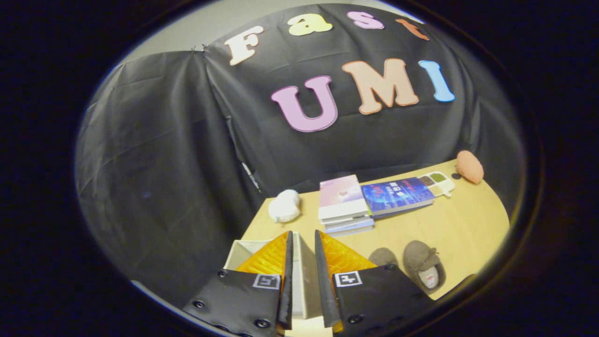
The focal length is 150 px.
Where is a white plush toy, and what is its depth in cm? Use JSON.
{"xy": [283, 207], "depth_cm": 59.3}
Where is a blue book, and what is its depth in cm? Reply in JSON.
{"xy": [394, 197], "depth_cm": 48.5}
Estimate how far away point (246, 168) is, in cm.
90.0
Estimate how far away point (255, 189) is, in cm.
95.7
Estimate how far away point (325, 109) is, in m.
0.69
